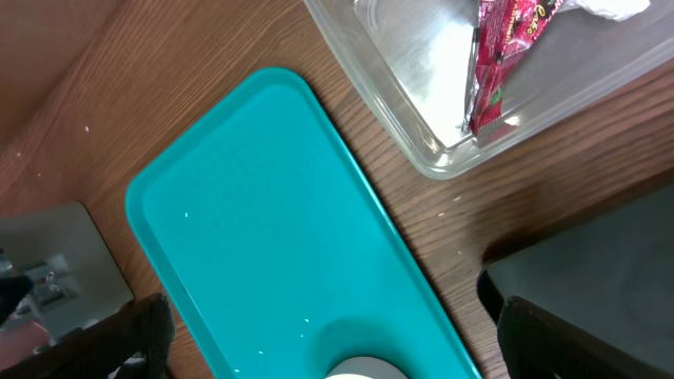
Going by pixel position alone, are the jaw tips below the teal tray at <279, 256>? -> yes
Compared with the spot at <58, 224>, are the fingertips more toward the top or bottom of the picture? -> bottom
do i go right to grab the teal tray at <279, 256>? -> no
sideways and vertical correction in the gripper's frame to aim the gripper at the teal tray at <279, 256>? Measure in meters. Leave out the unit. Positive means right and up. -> [-0.063, -0.159]
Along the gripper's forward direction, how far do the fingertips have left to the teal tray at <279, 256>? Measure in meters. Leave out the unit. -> 0.247
